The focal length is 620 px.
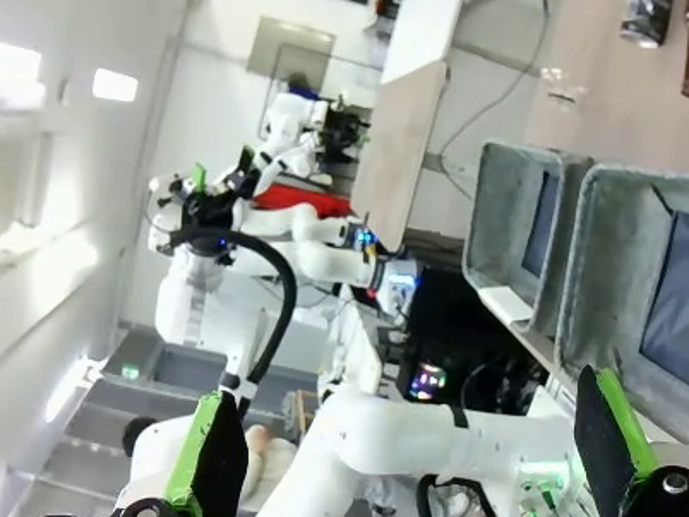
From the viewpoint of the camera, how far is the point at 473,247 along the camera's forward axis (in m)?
0.974

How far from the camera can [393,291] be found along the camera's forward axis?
2117 mm

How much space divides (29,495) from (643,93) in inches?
156.73

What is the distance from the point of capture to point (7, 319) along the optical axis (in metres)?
3.129

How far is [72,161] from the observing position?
3.880 metres

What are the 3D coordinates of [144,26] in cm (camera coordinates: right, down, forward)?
(-171.8, -195.5, 487.1)

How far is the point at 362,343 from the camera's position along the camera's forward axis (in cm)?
236.2

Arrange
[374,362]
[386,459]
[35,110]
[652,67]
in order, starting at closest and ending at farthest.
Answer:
[652,67]
[386,459]
[374,362]
[35,110]

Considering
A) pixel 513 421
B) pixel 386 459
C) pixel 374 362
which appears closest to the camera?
pixel 386 459

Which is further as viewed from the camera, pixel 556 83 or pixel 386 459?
pixel 556 83

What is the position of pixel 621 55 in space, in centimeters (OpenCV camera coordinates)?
(37.8, -28.1, 76.8)

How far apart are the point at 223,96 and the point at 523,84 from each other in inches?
174.37

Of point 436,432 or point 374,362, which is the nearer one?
point 436,432

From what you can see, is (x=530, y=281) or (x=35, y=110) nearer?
(x=530, y=281)

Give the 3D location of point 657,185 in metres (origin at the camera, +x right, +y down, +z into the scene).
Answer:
(0.306, -0.071, 0.556)

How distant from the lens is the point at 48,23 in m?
3.004

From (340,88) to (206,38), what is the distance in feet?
4.996

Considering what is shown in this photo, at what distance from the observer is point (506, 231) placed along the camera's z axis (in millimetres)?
973

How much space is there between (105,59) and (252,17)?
98.58 inches

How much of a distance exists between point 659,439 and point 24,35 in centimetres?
326.2

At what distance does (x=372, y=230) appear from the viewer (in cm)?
232.9

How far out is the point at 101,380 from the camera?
5177mm

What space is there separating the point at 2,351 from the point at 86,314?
1.803 meters
